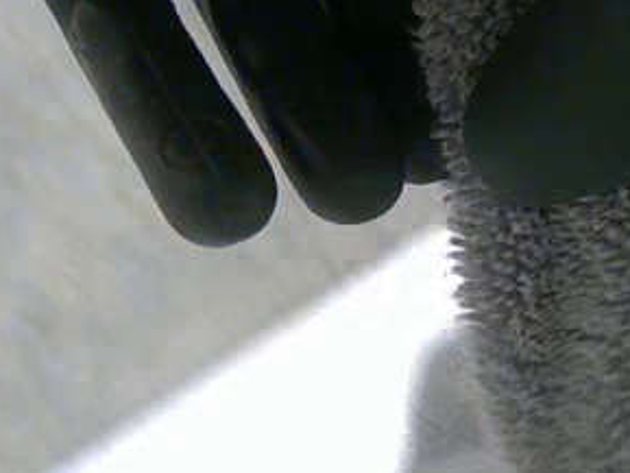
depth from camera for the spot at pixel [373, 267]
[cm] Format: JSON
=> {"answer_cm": 69.9}
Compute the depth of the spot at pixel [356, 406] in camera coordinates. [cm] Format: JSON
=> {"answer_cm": 46.1}
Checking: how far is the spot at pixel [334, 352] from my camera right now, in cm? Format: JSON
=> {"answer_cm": 56.0}
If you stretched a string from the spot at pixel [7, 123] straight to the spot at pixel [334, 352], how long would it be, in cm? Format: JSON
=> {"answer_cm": 27.4}
